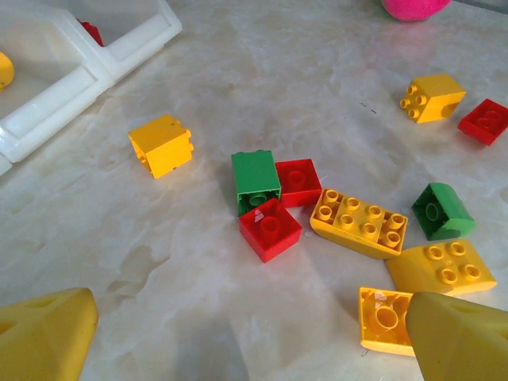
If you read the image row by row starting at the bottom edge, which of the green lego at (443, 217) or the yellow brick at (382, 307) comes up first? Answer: the yellow brick
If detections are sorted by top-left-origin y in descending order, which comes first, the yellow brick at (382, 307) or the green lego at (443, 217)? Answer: the yellow brick
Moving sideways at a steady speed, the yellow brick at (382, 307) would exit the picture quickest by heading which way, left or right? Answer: right
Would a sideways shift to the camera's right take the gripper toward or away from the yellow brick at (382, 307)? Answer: toward
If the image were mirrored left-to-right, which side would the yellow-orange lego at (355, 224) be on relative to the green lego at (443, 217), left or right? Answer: right
